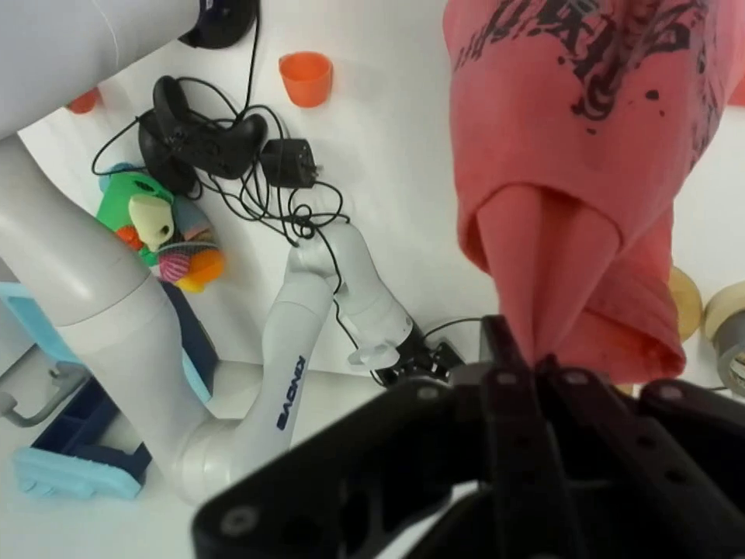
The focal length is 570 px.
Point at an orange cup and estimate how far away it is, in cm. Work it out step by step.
Pixel: (306, 67)
Opposite edges: (306, 51), (306, 107)
Apparent size = 107 - 51 = 56 px
True size: about 6.1 cm
Distance from the camera = focal length * true size / apparent size = 570 * 6.1 / 56 = 62.1 cm
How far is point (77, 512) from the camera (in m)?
0.974
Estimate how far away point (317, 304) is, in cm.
74.7
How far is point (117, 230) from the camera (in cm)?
88.6
